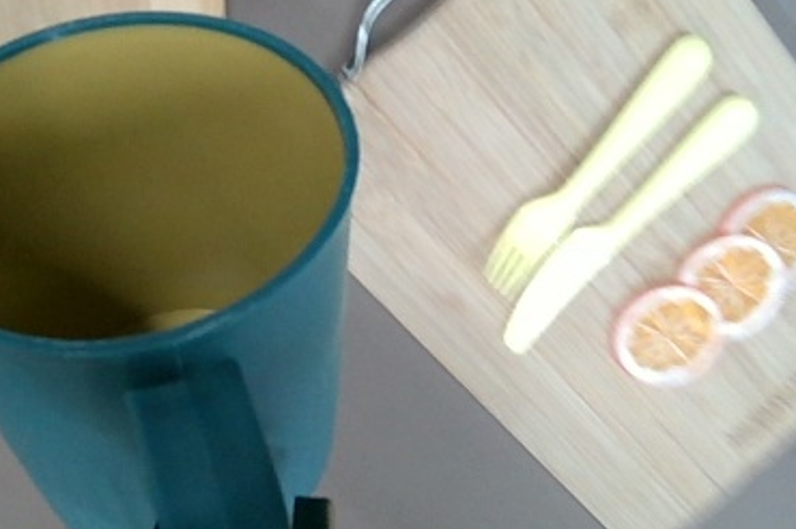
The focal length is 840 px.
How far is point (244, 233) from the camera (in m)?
0.20
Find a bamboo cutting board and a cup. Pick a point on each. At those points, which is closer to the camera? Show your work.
Bamboo cutting board: at (485, 104), depth ≈ 41.3 cm
Cup: at (110, 216), depth ≈ 19.4 cm
Comparison: 19.4 < 41.3
Answer: cup
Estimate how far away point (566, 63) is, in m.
0.41
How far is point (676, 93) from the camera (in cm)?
41.6
